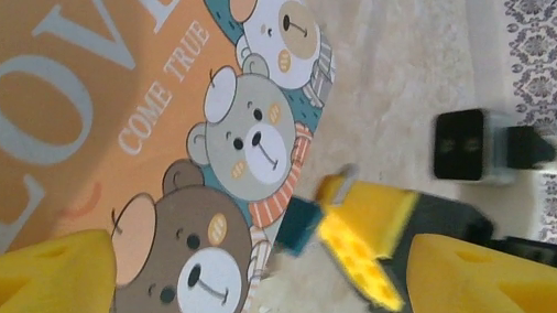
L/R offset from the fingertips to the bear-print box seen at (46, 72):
Left by 4.9 centimeters.
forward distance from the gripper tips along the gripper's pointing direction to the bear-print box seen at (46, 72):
2.2 centimeters.
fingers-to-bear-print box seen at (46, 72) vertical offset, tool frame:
Up by 3.3 centimeters.
